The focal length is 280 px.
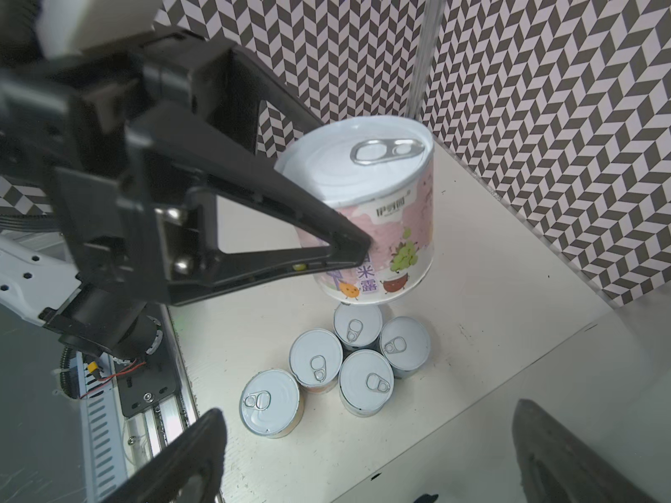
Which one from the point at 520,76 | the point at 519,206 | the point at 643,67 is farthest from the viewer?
the point at 519,206

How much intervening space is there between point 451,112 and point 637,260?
0.499 meters

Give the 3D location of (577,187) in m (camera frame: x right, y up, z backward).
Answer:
(0.459, 0.116, -0.497)

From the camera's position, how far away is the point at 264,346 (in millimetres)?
452

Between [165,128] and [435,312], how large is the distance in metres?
0.471

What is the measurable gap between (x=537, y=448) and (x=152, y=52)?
17.6cm

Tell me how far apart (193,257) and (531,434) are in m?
0.124

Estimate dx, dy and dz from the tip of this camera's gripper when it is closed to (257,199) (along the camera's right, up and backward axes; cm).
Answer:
(-3.4, 7.2, -1.1)

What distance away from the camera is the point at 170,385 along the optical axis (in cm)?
41.5

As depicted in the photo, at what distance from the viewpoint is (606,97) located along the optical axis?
0.424m

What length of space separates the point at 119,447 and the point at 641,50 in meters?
0.880

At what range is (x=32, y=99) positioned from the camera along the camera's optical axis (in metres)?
0.083

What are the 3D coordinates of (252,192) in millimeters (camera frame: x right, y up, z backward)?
(-28, 19, -102)

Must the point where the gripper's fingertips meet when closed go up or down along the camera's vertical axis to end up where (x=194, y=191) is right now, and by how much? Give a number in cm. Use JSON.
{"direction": "up", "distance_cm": 7.2}

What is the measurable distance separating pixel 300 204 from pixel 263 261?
0.033 meters

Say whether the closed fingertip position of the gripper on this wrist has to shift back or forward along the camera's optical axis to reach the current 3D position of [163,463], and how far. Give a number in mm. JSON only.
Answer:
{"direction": "back", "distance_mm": 18}

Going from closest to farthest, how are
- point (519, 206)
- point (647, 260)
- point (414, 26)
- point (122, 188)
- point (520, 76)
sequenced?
point (122, 188) < point (647, 260) < point (520, 76) < point (519, 206) < point (414, 26)

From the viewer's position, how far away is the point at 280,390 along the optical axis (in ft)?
1.172

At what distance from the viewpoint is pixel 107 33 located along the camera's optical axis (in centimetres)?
11.4

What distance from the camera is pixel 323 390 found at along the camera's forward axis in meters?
0.392

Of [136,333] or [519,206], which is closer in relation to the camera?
[136,333]

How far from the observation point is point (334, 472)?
35.7 cm

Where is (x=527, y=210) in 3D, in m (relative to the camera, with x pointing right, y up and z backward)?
(0.439, 0.088, -0.605)

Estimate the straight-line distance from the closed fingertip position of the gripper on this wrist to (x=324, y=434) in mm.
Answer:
343

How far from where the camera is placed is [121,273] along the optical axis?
107 mm

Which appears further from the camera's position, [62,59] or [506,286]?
[506,286]

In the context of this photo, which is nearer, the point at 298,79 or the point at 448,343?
the point at 448,343
